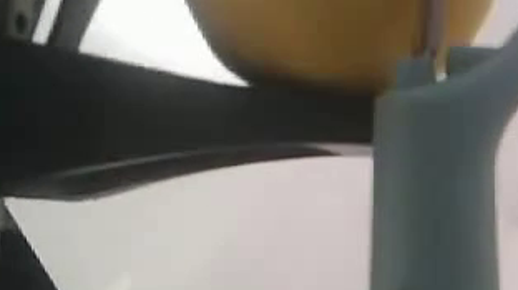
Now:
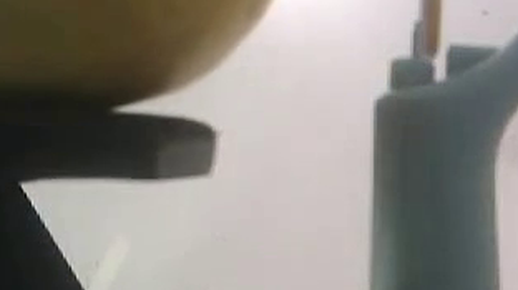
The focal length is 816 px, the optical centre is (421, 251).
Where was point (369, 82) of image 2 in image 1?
hidden
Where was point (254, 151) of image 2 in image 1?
[271, 205]
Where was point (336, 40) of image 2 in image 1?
hidden
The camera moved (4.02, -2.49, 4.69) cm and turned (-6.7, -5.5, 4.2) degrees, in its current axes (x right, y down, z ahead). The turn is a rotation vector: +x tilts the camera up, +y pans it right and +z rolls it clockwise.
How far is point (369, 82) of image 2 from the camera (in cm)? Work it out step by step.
Match in image 1: hidden, so can't triangulate
Depth by eye ≈ 36.5 cm
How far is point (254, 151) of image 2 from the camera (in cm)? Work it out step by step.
Match in image 1: (271, 205)
Lens distortion: small
With the camera's turn undone = (271, 205) rotated by (6.7, 5.5, -4.2) degrees = (343, 118)
Shift in x = 343 − 254 = 89 px
Pixels from centre = 343 − 421 = -78 px
Depth = (focal length × move right − pixels from centre × move ahead) ÷ shift = (816 × 4.02 − (-78) × 4.69) ÷ 89 = (3280.32 − (-365.82)) ÷ 89 = 3646.14 ÷ 89 = 41.0 cm
